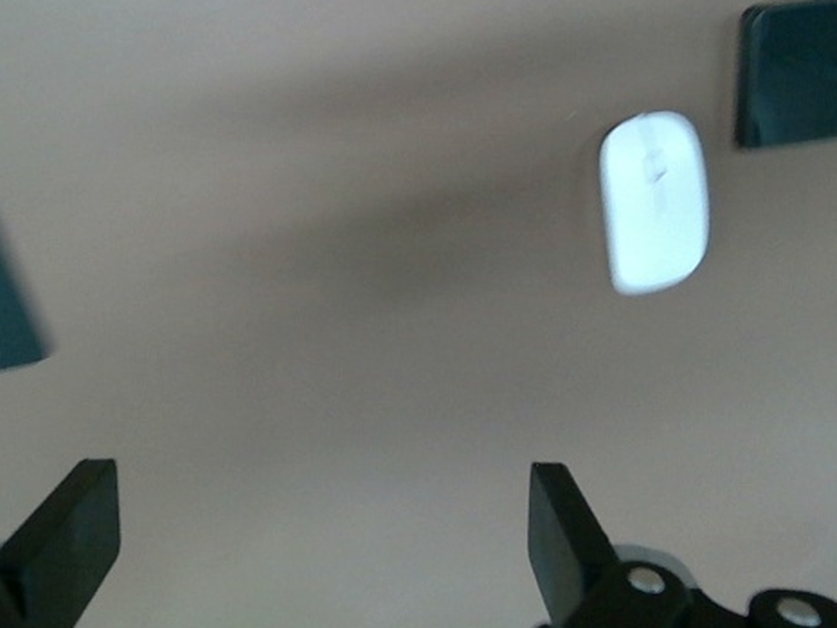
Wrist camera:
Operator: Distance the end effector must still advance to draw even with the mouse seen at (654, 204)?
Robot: 26 cm
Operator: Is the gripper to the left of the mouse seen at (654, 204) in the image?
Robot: Yes
